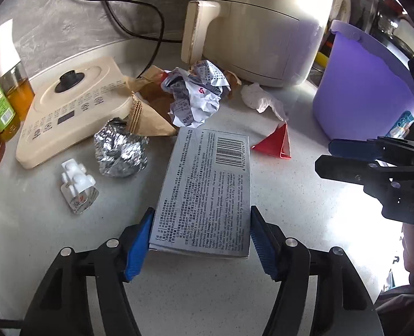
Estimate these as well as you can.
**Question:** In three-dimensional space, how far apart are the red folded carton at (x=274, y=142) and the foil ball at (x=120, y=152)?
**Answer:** ~13.8 cm

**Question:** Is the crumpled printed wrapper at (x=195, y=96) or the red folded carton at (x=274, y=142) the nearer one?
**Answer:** That's the crumpled printed wrapper.

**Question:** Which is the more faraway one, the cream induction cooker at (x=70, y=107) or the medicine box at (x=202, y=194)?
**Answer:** Farther: the cream induction cooker

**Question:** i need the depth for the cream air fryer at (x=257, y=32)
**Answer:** Looks like 17.5 cm.

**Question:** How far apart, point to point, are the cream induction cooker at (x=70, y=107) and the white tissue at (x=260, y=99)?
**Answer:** Roughly 23.3 cm in a straight line.

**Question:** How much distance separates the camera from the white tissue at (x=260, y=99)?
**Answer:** 19.1 cm from the camera.

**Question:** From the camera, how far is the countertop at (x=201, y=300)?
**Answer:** Around 9.3 cm.

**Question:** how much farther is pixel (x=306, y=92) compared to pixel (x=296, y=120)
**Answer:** Close to 6.6 cm.

